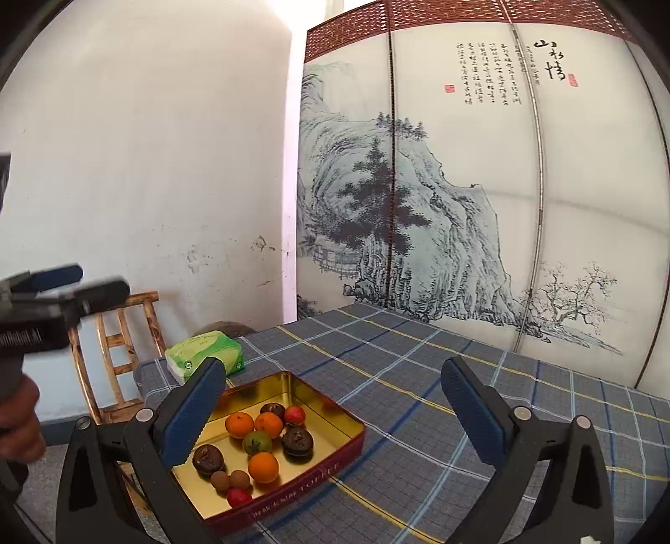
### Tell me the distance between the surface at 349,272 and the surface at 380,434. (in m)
0.741 metres.

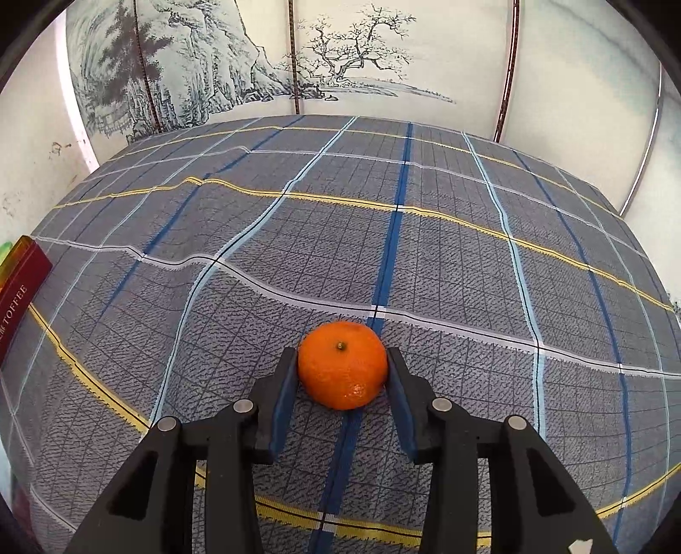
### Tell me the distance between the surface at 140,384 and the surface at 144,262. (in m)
0.113 metres.

